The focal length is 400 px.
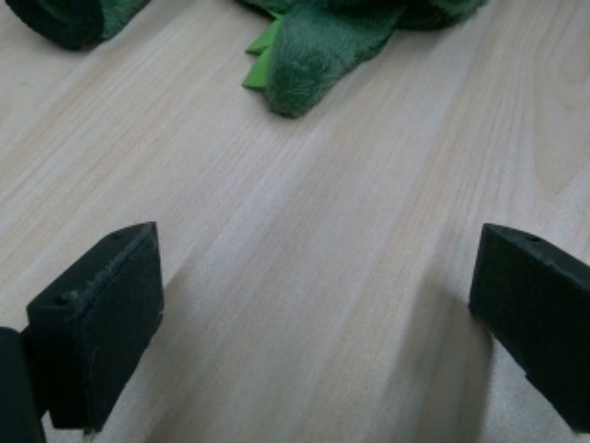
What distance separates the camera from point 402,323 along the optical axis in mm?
103

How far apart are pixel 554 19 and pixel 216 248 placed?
16.1 centimetres

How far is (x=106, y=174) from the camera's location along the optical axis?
12.1 centimetres

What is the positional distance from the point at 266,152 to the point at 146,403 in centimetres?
7.7

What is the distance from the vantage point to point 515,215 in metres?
0.12

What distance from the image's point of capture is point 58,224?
0.369ft

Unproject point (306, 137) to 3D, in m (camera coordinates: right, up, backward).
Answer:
(0.004, 0.027, -0.130)

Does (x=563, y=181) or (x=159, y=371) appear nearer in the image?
(x=159, y=371)

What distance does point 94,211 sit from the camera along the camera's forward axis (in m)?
0.12

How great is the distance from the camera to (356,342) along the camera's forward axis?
100mm

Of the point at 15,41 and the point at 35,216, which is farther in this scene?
the point at 15,41

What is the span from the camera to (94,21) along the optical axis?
0.14 m

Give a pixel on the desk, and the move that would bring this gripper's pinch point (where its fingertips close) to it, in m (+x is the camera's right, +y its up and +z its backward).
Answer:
[332,240], offset (0.005, 0.002, 0.001)

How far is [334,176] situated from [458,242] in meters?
0.04

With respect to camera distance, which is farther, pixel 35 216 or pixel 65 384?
pixel 35 216

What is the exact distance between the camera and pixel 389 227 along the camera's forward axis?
0.12 meters

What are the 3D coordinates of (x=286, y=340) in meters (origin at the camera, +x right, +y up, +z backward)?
(-0.002, -0.030, -0.100)
